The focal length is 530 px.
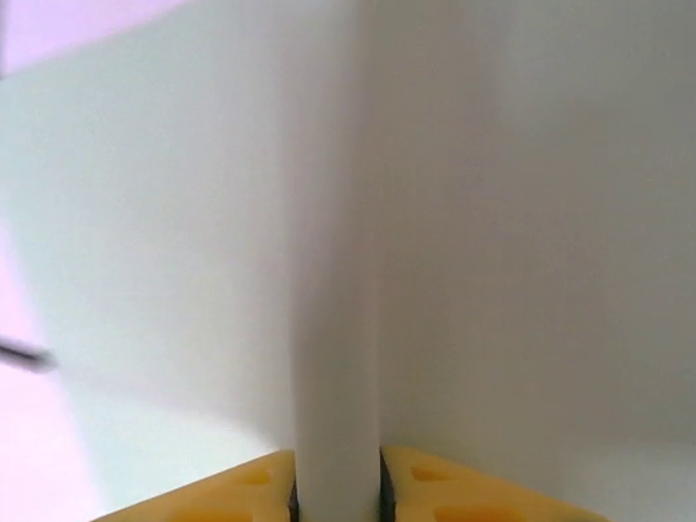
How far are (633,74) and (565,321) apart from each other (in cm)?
4.4

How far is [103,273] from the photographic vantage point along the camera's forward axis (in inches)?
4.33

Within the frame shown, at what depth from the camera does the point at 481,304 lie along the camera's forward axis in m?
0.100

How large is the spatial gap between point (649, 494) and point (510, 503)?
4.9cm

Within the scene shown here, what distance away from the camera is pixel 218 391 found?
110 millimetres

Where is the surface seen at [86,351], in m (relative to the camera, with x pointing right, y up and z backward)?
(-0.058, -0.020, -0.114)

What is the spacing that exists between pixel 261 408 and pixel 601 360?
0.067 metres

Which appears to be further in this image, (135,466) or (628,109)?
(135,466)

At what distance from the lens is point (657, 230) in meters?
0.094

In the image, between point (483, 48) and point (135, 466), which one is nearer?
point (483, 48)

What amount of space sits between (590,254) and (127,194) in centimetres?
9.0

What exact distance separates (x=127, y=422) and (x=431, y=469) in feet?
0.234

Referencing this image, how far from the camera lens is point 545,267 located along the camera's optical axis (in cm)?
9.8

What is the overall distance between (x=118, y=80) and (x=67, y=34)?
0.014m

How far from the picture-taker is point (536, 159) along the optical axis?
3.77 inches

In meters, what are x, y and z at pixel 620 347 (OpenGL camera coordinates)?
(0.050, -0.016, -0.098)

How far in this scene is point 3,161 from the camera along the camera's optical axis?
0.361ft

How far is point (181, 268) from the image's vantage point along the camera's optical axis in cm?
10.7

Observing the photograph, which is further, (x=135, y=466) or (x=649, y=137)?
(x=135, y=466)

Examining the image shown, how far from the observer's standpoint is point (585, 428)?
0.329ft

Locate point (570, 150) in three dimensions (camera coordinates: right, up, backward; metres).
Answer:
(0.039, 0.019, -0.095)
